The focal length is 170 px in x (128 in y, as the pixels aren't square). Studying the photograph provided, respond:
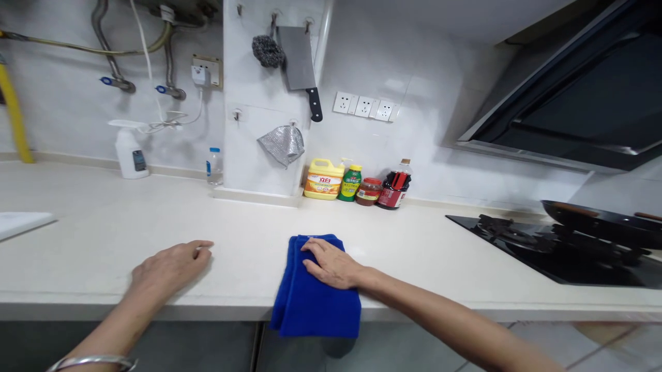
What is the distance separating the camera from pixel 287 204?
60.5 centimetres

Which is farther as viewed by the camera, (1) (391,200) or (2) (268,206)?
(1) (391,200)

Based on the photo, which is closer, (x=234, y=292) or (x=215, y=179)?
(x=234, y=292)

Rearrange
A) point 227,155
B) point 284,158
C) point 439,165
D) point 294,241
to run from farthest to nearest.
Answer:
point 439,165 > point 227,155 > point 284,158 > point 294,241

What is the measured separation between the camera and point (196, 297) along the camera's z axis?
24.5 centimetres

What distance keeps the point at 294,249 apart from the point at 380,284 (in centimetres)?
19.3

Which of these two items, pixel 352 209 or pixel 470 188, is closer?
pixel 352 209

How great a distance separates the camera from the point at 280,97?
0.477 m

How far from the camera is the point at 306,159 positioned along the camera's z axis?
0.749 metres

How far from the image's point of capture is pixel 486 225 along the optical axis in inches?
29.27

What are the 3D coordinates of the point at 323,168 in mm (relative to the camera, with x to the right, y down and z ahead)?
(-52, -94, 697)

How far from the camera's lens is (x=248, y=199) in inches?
23.20

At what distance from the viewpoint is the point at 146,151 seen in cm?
69.3

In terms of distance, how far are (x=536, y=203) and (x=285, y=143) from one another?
1552 mm

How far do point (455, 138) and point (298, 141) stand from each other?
2.322ft

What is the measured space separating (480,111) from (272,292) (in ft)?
3.458

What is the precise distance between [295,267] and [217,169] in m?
0.651

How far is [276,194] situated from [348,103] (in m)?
0.535

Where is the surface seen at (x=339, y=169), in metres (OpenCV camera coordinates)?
(0.015, -0.090, 0.712)

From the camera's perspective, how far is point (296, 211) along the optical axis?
0.577 m

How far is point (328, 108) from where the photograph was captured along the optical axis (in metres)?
0.659

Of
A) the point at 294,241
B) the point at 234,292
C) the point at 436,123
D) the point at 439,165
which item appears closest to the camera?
the point at 234,292

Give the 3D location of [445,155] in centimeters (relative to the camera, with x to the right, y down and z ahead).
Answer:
(51.0, -19.0, 78.6)
